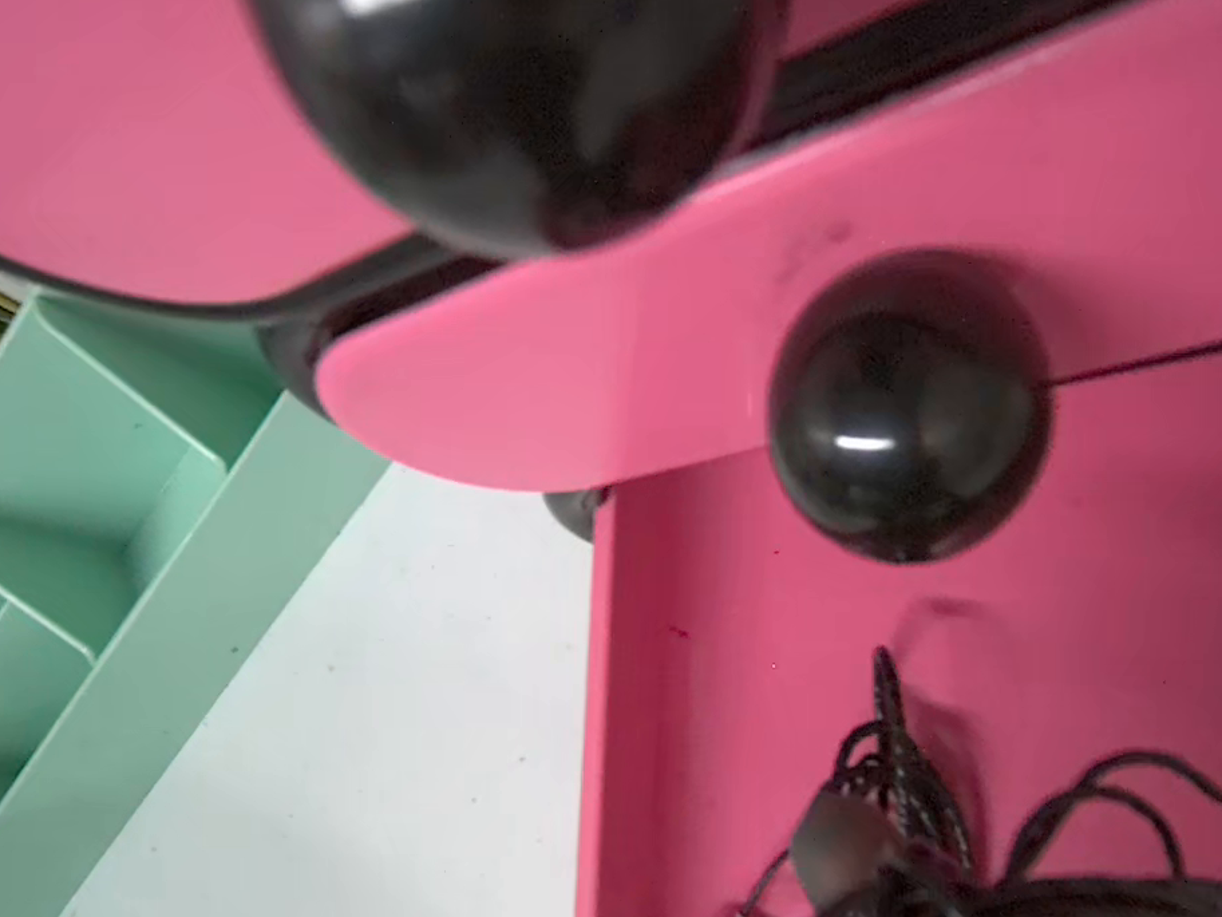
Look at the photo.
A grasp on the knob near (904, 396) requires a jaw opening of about 2.9cm.
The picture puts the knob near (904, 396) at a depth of 8.9cm.
